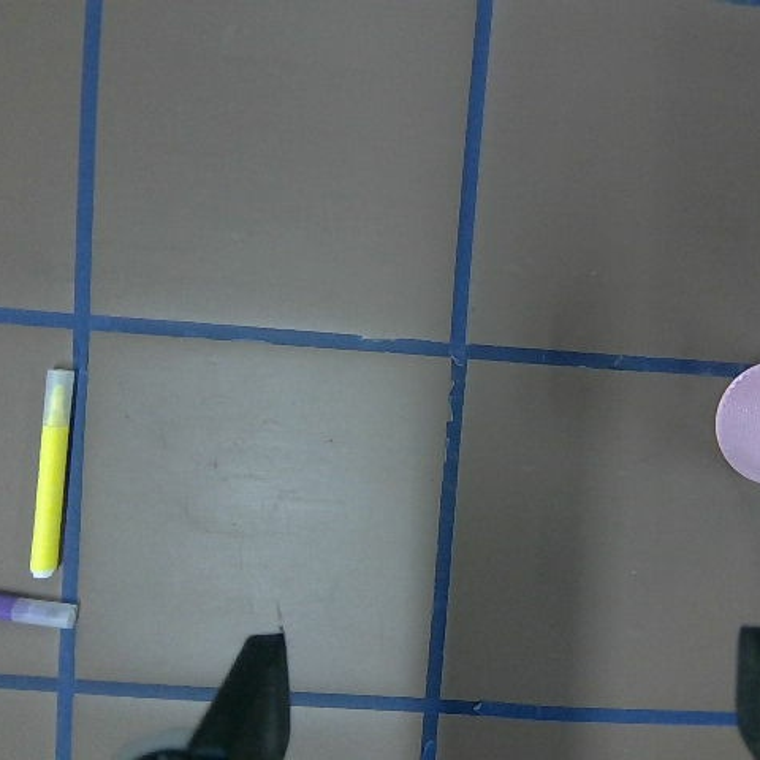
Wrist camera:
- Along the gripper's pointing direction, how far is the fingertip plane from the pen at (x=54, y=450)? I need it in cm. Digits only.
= 30.3
